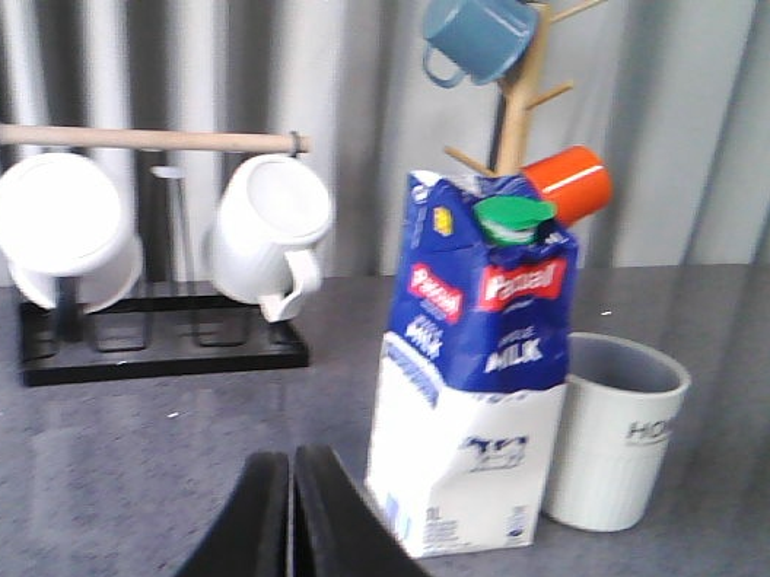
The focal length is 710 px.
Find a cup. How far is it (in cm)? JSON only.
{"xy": [614, 491], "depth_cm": 40.7}
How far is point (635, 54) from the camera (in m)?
0.751
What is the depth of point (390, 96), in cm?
74.0
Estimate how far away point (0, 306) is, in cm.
64.3
